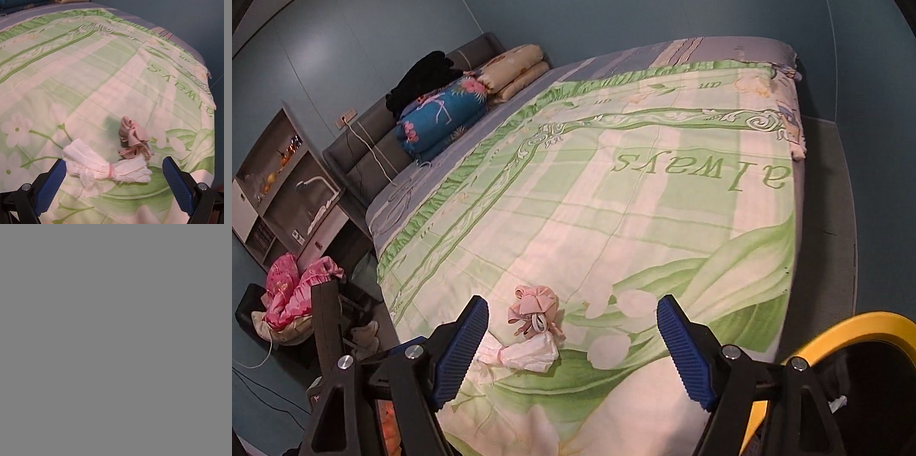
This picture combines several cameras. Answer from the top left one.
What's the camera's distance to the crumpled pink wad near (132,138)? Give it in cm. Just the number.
20.4

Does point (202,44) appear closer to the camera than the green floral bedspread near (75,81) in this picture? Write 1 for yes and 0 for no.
0

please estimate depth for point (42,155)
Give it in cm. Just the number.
18.6

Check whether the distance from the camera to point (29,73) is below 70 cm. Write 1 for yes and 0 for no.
1

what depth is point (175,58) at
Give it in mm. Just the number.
618

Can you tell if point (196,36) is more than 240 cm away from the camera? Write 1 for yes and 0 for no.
0

